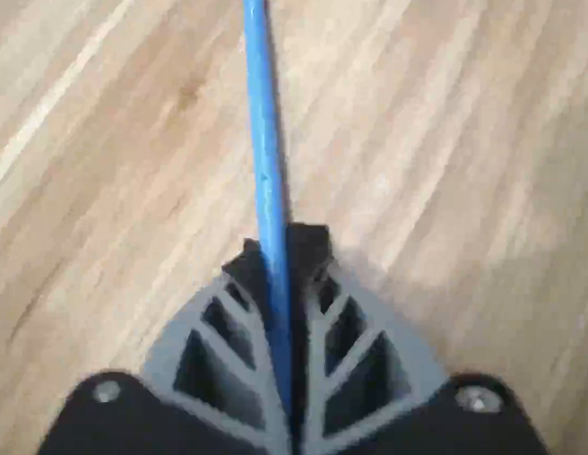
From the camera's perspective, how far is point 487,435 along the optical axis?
0.07m

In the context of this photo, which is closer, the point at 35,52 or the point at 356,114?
the point at 356,114

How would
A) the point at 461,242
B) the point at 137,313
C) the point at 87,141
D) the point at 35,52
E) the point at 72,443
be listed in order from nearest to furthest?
the point at 72,443 < the point at 461,242 < the point at 137,313 < the point at 87,141 < the point at 35,52

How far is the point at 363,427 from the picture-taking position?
73mm

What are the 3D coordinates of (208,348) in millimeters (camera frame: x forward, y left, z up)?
(91, 14, -21)

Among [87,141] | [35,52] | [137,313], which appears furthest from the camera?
[35,52]

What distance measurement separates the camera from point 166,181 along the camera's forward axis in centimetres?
14.3

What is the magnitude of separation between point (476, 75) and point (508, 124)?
1.6 centimetres

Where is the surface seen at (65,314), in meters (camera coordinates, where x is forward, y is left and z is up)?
(0.139, 0.060, -0.024)

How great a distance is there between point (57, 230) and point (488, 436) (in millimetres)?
127

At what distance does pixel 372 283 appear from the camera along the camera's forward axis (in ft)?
0.37

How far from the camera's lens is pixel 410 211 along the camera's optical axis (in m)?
0.12

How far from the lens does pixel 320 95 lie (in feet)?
0.45

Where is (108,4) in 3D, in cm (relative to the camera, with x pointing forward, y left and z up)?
(18.5, 7.0, 8.3)

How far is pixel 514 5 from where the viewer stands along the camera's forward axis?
124mm

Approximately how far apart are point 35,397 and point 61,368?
0.01 meters

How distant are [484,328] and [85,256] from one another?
10.3 cm

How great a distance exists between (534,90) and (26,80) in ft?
0.56

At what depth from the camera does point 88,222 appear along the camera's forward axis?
14.8cm

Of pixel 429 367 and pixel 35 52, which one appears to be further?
pixel 35 52

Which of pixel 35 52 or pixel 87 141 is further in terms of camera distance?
pixel 35 52

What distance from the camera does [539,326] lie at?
0.326ft
